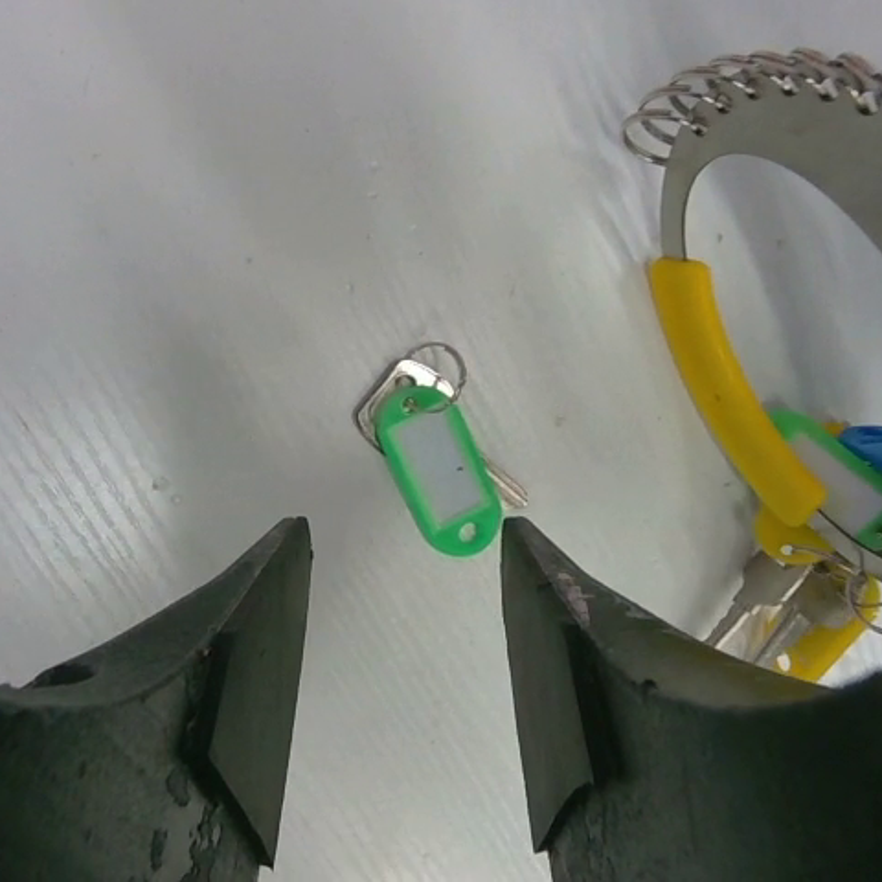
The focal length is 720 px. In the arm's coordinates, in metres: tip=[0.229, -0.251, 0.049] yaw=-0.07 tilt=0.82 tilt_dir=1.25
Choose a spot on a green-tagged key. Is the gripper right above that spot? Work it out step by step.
Green-tagged key: at (425, 436)
Going straight down, the gripper lands at: (367, 502)
Gap right in the picture ≈ 0.015 m
Gap up in the picture ≈ 0.017 m
Picture right, in the arm's axes = (cos(yaw), sin(yaw)) = (cos(-0.07), sin(-0.07)) = (0.998, -0.070)
Picture up, in the arm's axes = (-sin(yaw), cos(yaw)) = (0.070, 0.998)
Move = gap right · picture right + gap up · picture up = 0.015 · (0.998, -0.070) + 0.017 · (0.070, 0.998) = (0.016, 0.016) m
Target = tip + move = (0.229, -0.251) + (0.016, 0.016) = (0.245, -0.235) m
Length of the move = √(0.016² + 0.016²) = 0.023 m
Lined up (within 0.02 m)? 0.023 ≥ 0.02, so no
